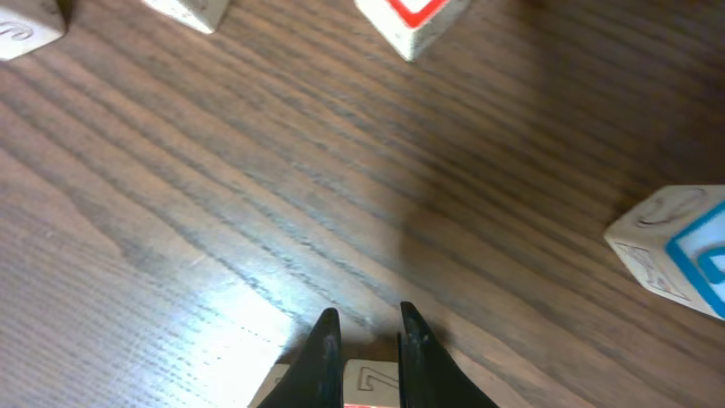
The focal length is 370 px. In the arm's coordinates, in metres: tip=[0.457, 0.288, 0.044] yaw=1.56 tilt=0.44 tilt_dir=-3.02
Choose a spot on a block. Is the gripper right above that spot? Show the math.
Block: pixel (665, 238)
Spot straight below the gripper: (366, 293)
Gap right in the image: about 0.090 m
Gap up in the image: about 0.025 m
Image right, in the arm's axes = (cos(yaw), sin(yaw)) = (cos(1.56), sin(1.56)) = (0.011, 1.000)
Image up, in the arm's axes = (-sin(yaw), cos(yaw)) = (-1.000, 0.011)
Move = gap right * image right + gap up * image up = 0.090 * (0.011, 1.000) + 0.025 * (-1.000, 0.011) = (-0.024, 0.090) m
Goal = tip + move = (0.457, 0.288) + (-0.024, 0.090) = (0.433, 0.378) m
Distance to move = sqrt((-0.024)^2 + 0.090^2) = 0.093 m
Lined up (within 0.02 m)? 0.093 >= 0.02, so no
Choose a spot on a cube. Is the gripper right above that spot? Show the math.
Cube: pixel (31, 18)
Spot straight below the gripper: (366, 293)
Gap right in the image: about -0.122 m
Gap up in the image: about 0.101 m
Image right, in the arm's axes = (cos(yaw), sin(yaw)) = (cos(1.56), sin(1.56)) = (0.011, 1.000)
Image up, in the arm's axes = (-sin(yaw), cos(yaw)) = (-1.000, 0.011)
Move = gap right * image right + gap up * image up = -0.122 * (0.011, 1.000) + 0.101 * (-1.000, 0.011) = (-0.102, -0.121) m
Goal = tip + move = (0.457, 0.288) + (-0.102, -0.121) = (0.355, 0.167) m
Distance to move = sqrt((-0.102)^2 + (-0.121)^2) = 0.158 m
Lined up (within 0.02 m)? 0.158 >= 0.02, so no
